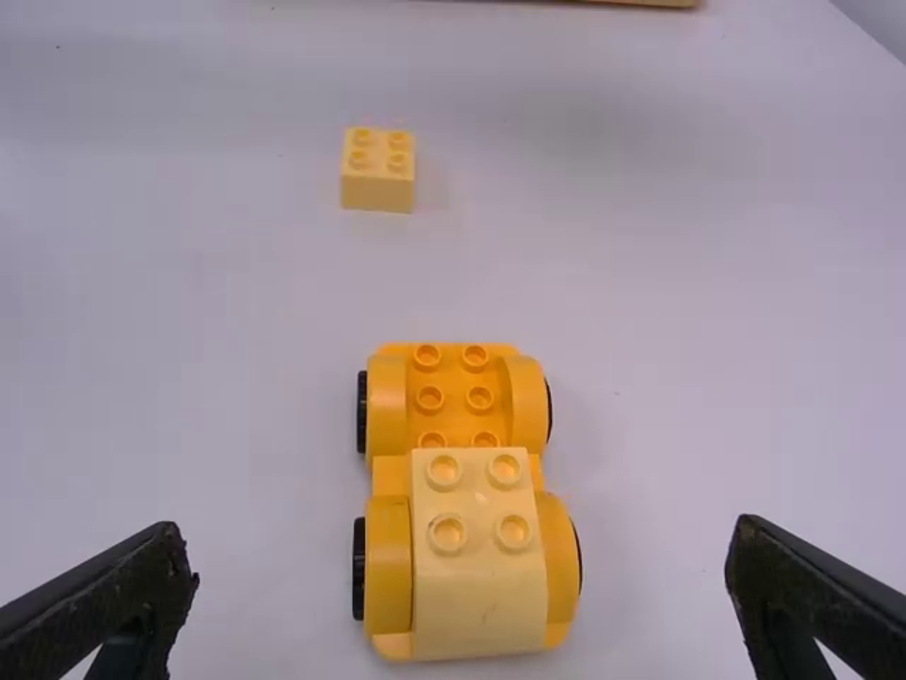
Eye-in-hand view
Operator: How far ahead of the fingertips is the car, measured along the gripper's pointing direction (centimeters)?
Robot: 8.4 centimeters
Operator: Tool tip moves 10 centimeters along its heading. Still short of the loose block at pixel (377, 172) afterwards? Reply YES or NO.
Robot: YES
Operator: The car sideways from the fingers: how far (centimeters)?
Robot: Left 0.1 centimeters
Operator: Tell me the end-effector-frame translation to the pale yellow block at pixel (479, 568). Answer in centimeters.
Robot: Right 0.5 centimeters, down 3.3 centimeters, forward 2.6 centimeters
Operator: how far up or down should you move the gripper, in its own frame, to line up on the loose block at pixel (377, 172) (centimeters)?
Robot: Up 3.6 centimeters
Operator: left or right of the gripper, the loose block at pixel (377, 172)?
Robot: Left
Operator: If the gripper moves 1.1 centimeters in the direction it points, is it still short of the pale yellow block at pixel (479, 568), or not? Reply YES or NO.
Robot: YES
